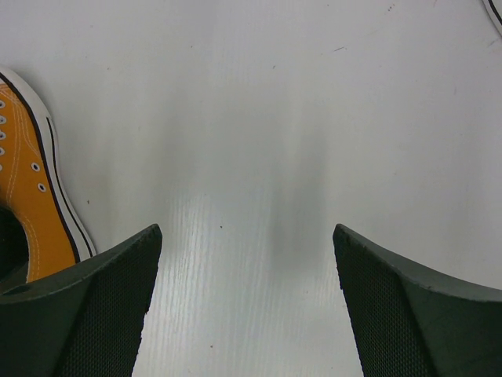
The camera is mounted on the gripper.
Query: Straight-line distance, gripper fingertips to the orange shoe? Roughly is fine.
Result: 0.21 m
